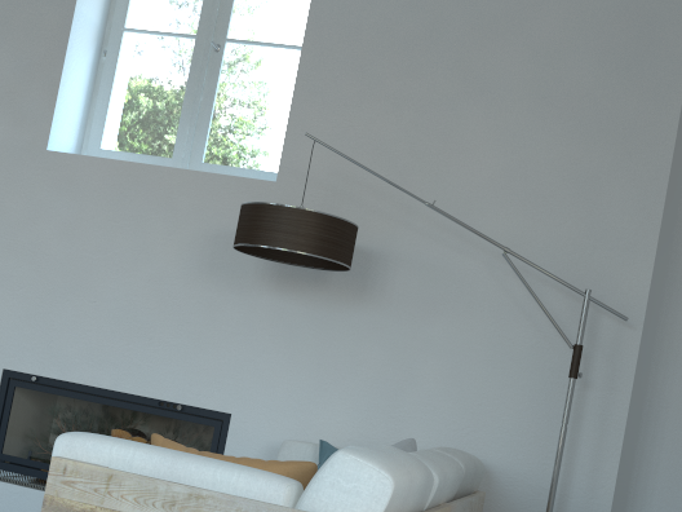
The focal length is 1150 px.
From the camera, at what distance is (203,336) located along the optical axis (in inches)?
195

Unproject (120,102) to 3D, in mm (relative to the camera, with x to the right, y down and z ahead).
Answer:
(-1068, -739, 5574)

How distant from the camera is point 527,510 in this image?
14.9ft

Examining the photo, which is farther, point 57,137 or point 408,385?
point 57,137

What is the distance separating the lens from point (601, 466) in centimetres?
451

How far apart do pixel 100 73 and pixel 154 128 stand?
0.42 metres

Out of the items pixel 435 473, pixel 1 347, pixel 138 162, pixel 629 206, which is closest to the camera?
pixel 435 473

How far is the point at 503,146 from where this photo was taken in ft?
15.7

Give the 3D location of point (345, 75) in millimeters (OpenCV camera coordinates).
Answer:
(17, -772, 5003)

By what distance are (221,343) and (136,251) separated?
0.58m

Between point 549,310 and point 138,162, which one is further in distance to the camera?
point 138,162

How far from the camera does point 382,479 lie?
2.47 meters

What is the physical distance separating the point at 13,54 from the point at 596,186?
2.73m

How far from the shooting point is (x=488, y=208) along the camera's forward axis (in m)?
4.77

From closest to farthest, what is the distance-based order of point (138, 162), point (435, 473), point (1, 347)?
point (435, 473) < point (1, 347) < point (138, 162)

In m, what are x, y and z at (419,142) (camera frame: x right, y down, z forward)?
(0.33, -0.47, 4.88)

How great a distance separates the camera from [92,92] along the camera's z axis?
562cm

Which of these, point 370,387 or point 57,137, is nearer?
point 370,387

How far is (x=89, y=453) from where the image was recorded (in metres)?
2.63

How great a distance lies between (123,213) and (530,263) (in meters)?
1.84

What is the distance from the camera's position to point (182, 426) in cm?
493

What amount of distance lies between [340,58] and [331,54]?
0.05m

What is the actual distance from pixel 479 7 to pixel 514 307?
128cm
